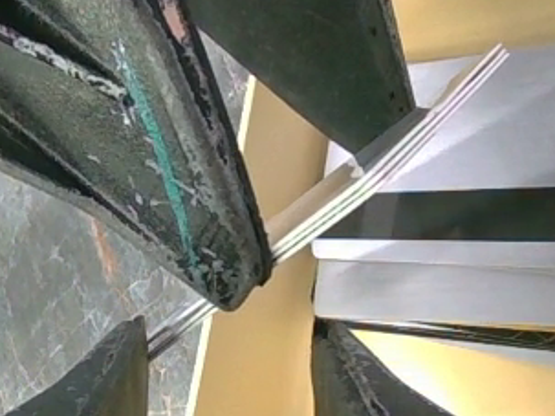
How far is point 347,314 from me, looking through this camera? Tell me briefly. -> 8.2 inches, roughly.
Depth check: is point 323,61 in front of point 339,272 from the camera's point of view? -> Yes.
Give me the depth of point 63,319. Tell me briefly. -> Roughly 12.3 inches.
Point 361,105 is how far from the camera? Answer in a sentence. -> The camera is 6.4 inches from point 361,105.
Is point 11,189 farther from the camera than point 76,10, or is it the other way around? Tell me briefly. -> Probably point 11,189.
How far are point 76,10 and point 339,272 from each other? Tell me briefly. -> Around 4.7 inches.
